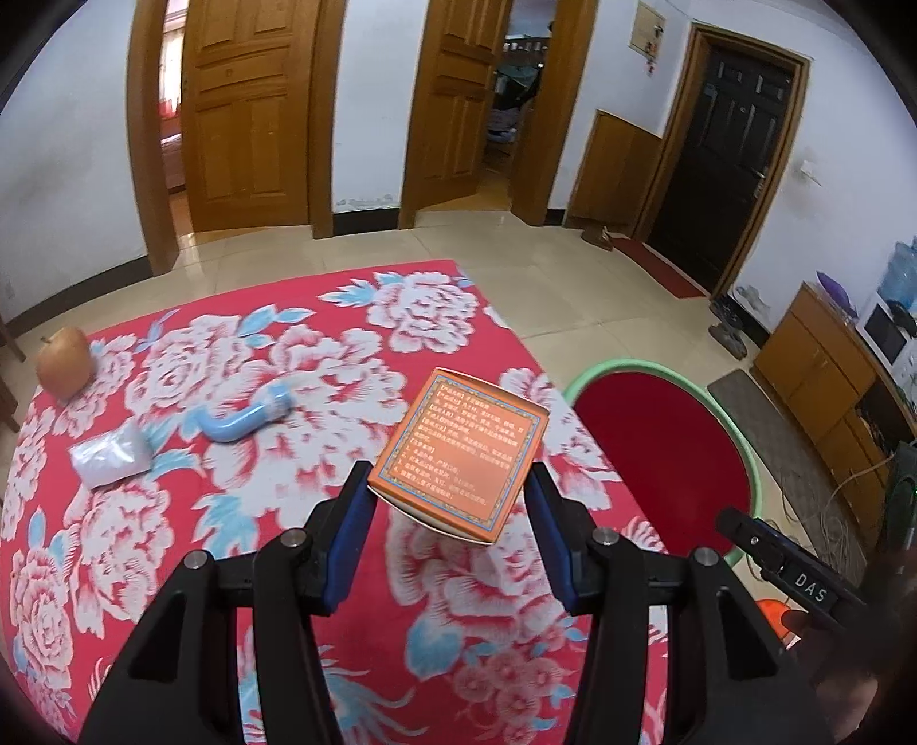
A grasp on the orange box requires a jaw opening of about 4.4 cm.
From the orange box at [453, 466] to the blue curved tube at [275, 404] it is 16.0 cm.
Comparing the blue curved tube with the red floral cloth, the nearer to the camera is the red floral cloth.
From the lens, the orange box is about 10.5 cm away.
